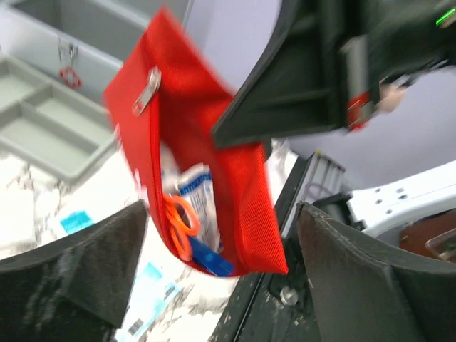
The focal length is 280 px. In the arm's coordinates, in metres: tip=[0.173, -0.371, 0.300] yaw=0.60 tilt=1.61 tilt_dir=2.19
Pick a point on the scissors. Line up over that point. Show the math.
Scissors: at (181, 231)
Going straight down, the gripper lands at: (193, 246)
Gap right in the picture ≈ -0.011 m
Gap up in the picture ≈ 0.002 m
Picture right, in the arm's axes = (cos(yaw), sin(yaw)) = (cos(0.60), sin(0.60)) = (0.825, 0.565)
Picture up, in the arm's axes = (-sin(yaw), cos(yaw)) = (-0.565, 0.825)
Move = gap right × picture right + gap up × picture up = -0.011 × (0.825, 0.565) + 0.002 × (-0.565, 0.825) = (-0.010, -0.005) m
Goal = tip + move = (0.173, -0.371) + (-0.010, -0.005) = (0.163, -0.376) m
Distance to move = √((-0.010)² + (-0.005)²) = 0.011 m
Lined up before the move (within 0.02 m)? 0.011 < 0.02, so yes
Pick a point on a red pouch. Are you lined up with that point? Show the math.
Red pouch: at (189, 102)
Going straight down, the gripper lands at: (193, 246)
Gap right in the picture ≈ -0.026 m
Gap up in the picture ≈ 0.064 m
Picture right, in the arm's axes = (cos(yaw), sin(yaw)) = (cos(0.60), sin(0.60)) = (0.825, 0.565)
Picture up, in the arm's axes = (-sin(yaw), cos(yaw)) = (-0.565, 0.825)
Move = gap right × picture right + gap up × picture up = -0.026 × (0.825, 0.565) + 0.064 × (-0.565, 0.825) = (-0.058, 0.038) m
Goal = tip + move = (0.173, -0.371) + (-0.058, 0.038) = (0.115, -0.333) m
Distance to move = √((-0.058)² + 0.038²) = 0.069 m
Lined up (within 0.02 m)? 0.069 ≥ 0.02, so no
